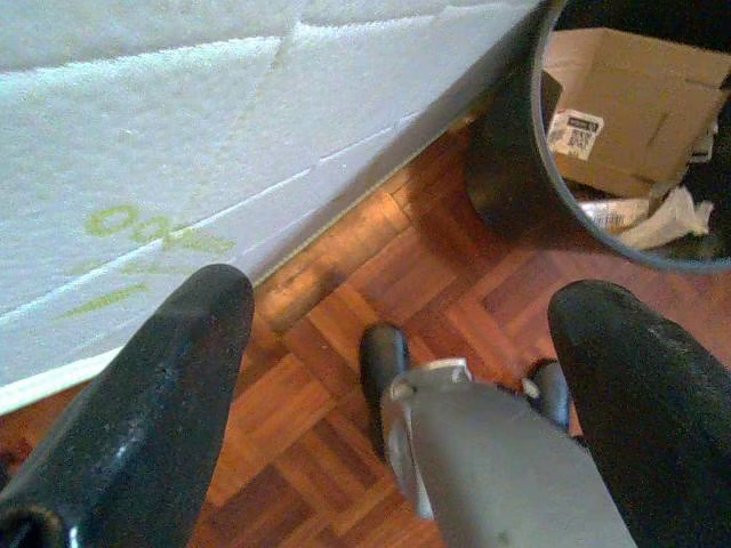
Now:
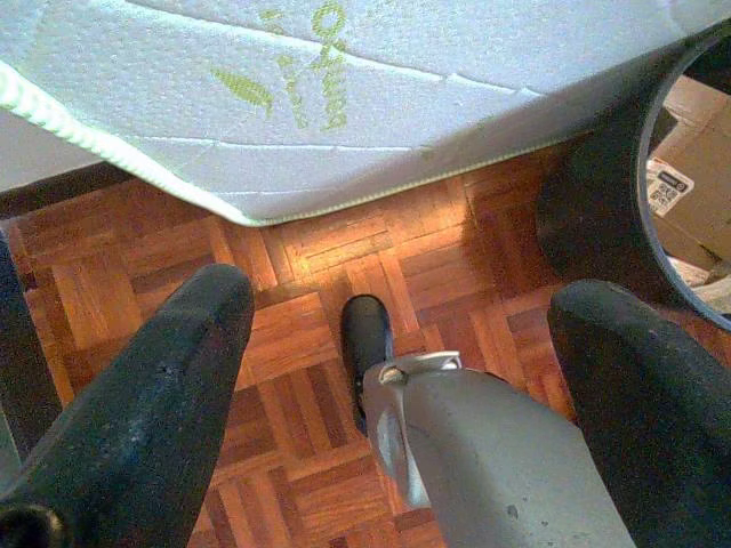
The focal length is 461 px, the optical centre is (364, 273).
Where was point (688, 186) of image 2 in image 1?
[598, 124]
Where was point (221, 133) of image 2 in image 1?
[108, 325]
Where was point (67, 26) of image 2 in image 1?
out of view
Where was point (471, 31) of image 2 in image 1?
[313, 136]
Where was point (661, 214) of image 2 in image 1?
[584, 157]
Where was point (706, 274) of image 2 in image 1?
[646, 202]
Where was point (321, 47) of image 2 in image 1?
[159, 240]
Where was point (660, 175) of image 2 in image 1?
[569, 122]
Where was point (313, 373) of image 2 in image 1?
[320, 429]
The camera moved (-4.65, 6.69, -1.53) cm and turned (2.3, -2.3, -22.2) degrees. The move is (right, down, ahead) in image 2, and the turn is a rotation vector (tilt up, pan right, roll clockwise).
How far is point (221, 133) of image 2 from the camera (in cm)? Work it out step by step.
Match in image 1: (108, 325)
Lens distortion: small
Without the rotation = (108, 325) rotated by (-2.3, 2.3, 22.2) degrees = (127, 247)
Parallax in y = 247 - 133 = 114 px
Pixels from centre = 247 - 273 = -26 px
Depth = (focal length * move down - pixels from centre * move ahead) / parallax = (461 * 6.69 - (-26) * (-1.53)) / 114 = (3084.09 - 39.78) / 114 = 3044.31 / 114 = 26.7 cm
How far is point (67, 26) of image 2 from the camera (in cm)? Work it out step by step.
Match in image 1: out of view, so can't triangulate
Depth by eye ~ 15.3 cm
